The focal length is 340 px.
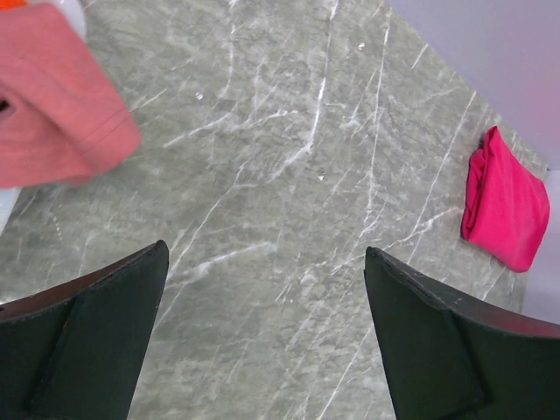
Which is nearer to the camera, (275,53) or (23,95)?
(23,95)

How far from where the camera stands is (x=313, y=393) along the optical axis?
0.437 m

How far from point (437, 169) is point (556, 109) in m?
0.273

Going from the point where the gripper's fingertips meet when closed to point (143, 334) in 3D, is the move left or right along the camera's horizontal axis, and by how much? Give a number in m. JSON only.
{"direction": "left", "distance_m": 0.044}

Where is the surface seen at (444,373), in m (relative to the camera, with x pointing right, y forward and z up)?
(0.038, 0.078, -0.037)

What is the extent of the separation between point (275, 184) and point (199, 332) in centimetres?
18.4

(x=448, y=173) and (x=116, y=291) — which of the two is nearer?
(x=116, y=291)

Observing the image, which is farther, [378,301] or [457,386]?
[378,301]

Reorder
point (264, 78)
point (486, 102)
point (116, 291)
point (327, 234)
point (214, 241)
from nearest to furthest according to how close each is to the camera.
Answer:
point (116, 291), point (214, 241), point (264, 78), point (327, 234), point (486, 102)

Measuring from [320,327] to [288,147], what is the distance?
0.763 feet

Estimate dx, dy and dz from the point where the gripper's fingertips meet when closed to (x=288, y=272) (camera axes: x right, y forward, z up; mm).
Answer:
(17, 266, -55)

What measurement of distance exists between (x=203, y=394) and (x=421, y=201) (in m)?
0.414

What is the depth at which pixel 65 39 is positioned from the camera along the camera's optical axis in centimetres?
19.1

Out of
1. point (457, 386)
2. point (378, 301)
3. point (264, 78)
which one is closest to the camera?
point (457, 386)

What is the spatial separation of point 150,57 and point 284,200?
8.12 inches

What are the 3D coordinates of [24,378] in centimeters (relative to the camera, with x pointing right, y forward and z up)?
(-5.1, 6.8, -3.3)

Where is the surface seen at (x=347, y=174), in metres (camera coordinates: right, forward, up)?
(0.093, 0.462, 0.051)

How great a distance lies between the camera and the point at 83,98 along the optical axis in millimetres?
196

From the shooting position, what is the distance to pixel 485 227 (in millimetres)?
579

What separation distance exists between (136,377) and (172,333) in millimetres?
243

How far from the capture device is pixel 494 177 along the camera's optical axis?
59.0 centimetres

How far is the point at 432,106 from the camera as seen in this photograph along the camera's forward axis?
1.826 ft

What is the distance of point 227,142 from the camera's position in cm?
37.3

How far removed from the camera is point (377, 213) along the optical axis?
493 mm

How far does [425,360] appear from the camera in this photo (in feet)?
0.288

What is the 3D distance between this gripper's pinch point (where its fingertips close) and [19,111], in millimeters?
154

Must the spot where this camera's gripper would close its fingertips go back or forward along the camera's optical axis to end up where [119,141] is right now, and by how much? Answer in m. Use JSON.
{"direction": "forward", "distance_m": 0.055}
